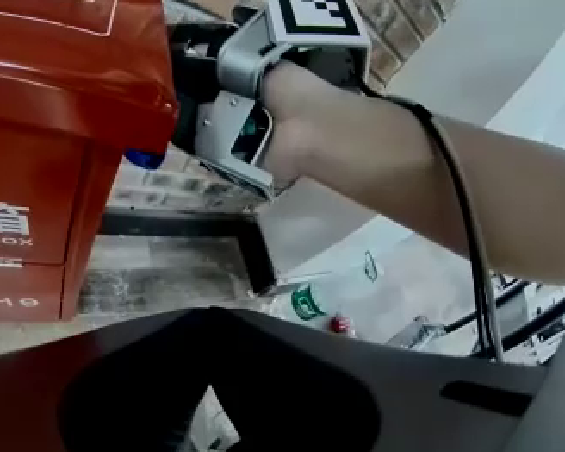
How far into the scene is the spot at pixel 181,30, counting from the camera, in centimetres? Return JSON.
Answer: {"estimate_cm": 15.1}
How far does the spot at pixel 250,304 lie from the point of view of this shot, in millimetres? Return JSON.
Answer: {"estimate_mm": 739}
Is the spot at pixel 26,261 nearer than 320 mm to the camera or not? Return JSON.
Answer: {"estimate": true}
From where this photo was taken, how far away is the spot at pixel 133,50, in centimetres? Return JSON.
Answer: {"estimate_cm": 8.5}
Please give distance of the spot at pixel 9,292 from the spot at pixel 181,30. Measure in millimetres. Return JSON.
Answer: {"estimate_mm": 352}
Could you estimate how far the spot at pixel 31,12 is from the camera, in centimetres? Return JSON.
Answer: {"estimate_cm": 5.3}
